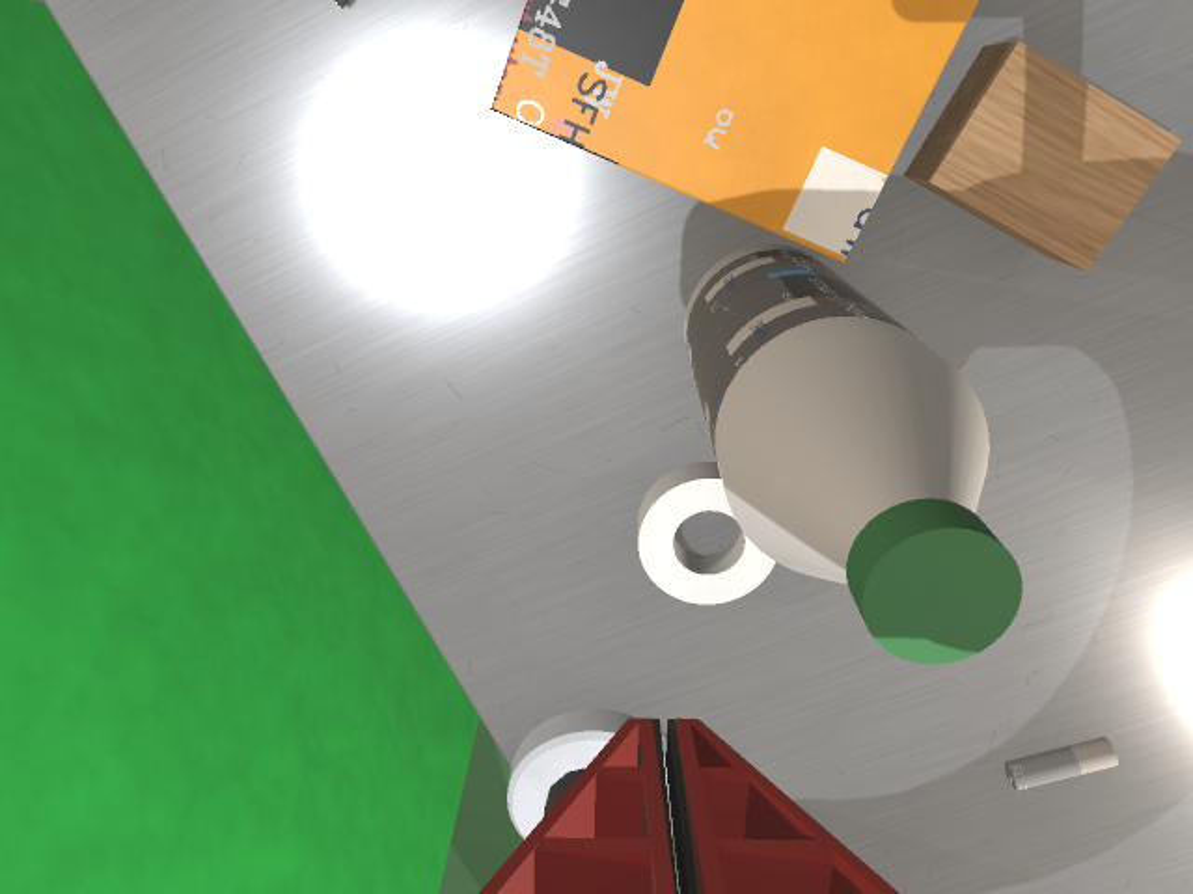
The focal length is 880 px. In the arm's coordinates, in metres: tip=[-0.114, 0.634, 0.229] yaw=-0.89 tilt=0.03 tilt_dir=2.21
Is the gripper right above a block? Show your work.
Block: at (1041, 153)
Going straight down, the gripper lands at: (633, 300)
Error right in the picture ≈ 0.143 m
Error up in the picture ≈ 0.063 m
Picture right, in the arm's axes = (cos(yaw), sin(yaw)) = (cos(-0.89), sin(-0.89)) = (0.629, -0.777)
Picture up, in the arm's axes = (-sin(yaw), cos(yaw)) = (0.777, 0.629)
Move = error right × picture right + error up × picture up = 0.143 × (0.629, -0.777) + 0.063 × (0.777, 0.629) = (0.139, -0.071) m
Target = tip + move = (-0.114, 0.634) + (0.139, -0.071) = (0.025, 0.563) m
Distance to move = √(0.139² + (-0.071)²) = 0.156 m
Lined up (within 0.02 m)? 0.156 ≥ 0.02, so no
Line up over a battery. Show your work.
Battery: at (1061, 764)
Going straight down, the gripper lands at: (633, 300)
Error right in the picture ≈ 0.219 m
Error up in the picture ≈ -0.225 m
Picture right, in the arm's axes = (cos(yaw), sin(yaw)) = (cos(-0.89), sin(-0.89)) = (0.629, -0.777)
Picture up, in the arm's axes = (-sin(yaw), cos(yaw)) = (0.777, 0.629)
Move = error right × picture right + error up × picture up = 0.219 × (0.629, -0.777) + (-0.225) × (0.777, 0.629) = (-0.037, -0.312) m
Target = tip + move = (-0.114, 0.634) + (-0.037, -0.312) = (-0.151, 0.322) m
Distance to move = √((-0.037)² + (-0.312)²) = 0.314 m
Lined up before moving (within 0.02 m)? 0.314 ≥ 0.02, so no
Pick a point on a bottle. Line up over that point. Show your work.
Bottle: at (850, 451)
Going straight down, the gripper lands at: (633, 300)
Error right in the picture ≈ 0.045 m
Error up in the picture ≈ 0.006 m (as if seen from straight overhead; perspective puts the point's pixel below the landing spot)
Picture right, in the arm's axes = (cos(yaw), sin(yaw)) = (cos(-0.89), sin(-0.89)) = (0.629, -0.777)
Picture up, in the arm's axes = (-sin(yaw), cos(yaw)) = (0.777, 0.629)
Move = error right × picture right + error up × picture up = 0.045 × (0.629, -0.777) + 0.006 × (0.777, 0.629) = (0.033, -0.031) m
Target = tip + move = (-0.114, 0.634) + (0.033, -0.031) = (-0.081, 0.603) m
Distance to move = √(0.033² + (-0.031)²) = 0.045 m
Lined up before moving (within 0.02 m)? 0.045 ≥ 0.02, so no
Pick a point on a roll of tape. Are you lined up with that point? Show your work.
Roll of tape: at (685, 565)
Going straight down, the gripper lands at: (633, 300)
Error right in the picture ≈ 0.026 m
Error up in the picture ≈ -0.117 m
Picture right, in the arm's axes = (cos(yaw), sin(yaw)) = (cos(-0.89), sin(-0.89)) = (0.629, -0.777)
Picture up, in the arm's axes = (-sin(yaw), cos(yaw)) = (0.777, 0.629)
Move = error right × picture right + error up × picture up = 0.026 × (0.629, -0.777) + (-0.117) × (0.777, 0.629) = (-0.075, -0.094) m
Target = tip + move = (-0.114, 0.634) + (-0.075, -0.094) = (-0.189, 0.540) m
Distance to move = √((-0.075)² + (-0.094)²) = 0.120 m
Lined up (within 0.02 m)? 0.120 ≥ 0.02, so no
